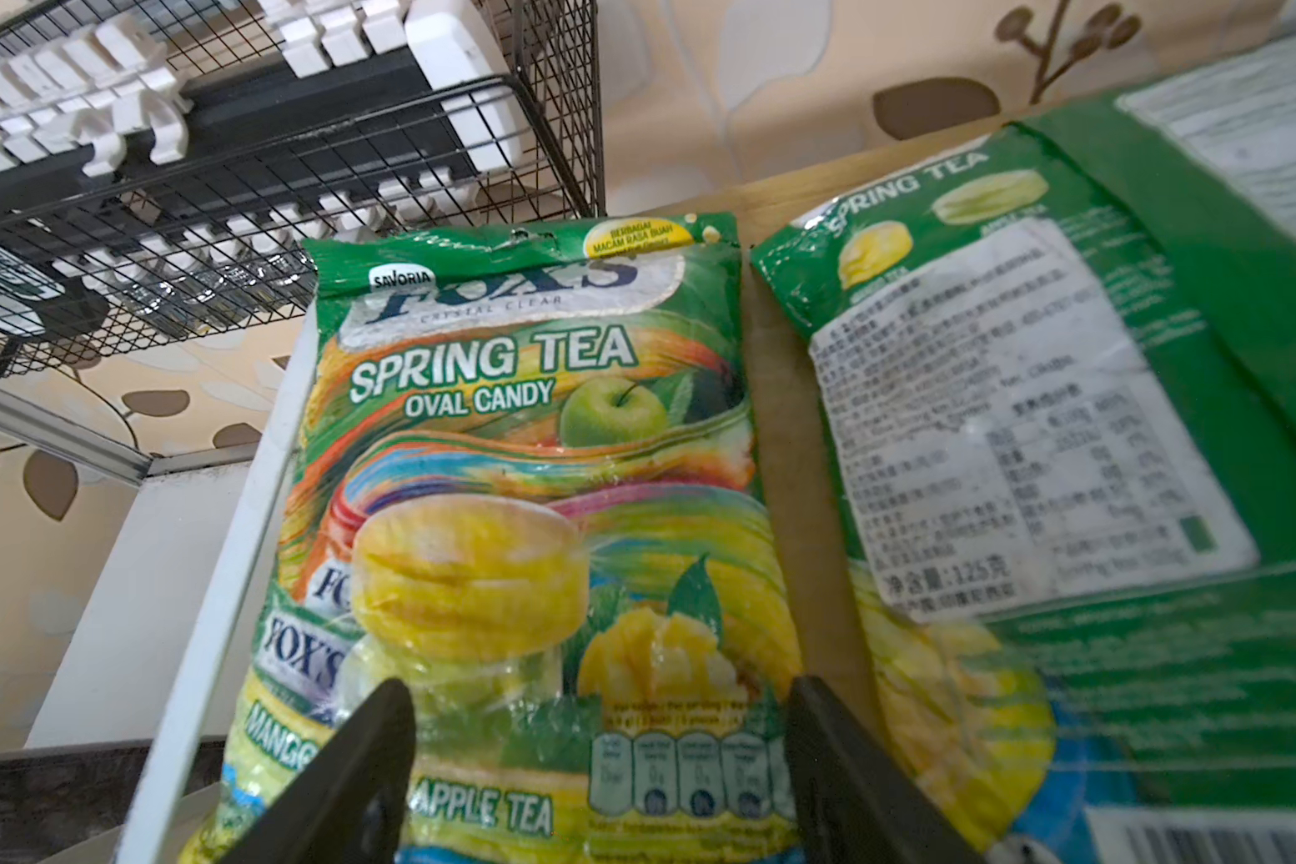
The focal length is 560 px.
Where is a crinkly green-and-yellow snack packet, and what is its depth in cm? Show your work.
Position in the image: (518, 467)
Endpoints: (277, 570), (782, 570)
Span in pixels = 782 - 277 = 505 px
Actual span ~ 10.9 cm
Distance from the camera = focal length * actual span / span in pixels = 560 * 10.9 / 505 = 12.1 cm
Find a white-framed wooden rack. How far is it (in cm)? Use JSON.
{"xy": [233, 580], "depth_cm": 14.3}
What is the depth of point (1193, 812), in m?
0.068
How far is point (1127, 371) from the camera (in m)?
0.088
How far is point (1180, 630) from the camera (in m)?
0.075
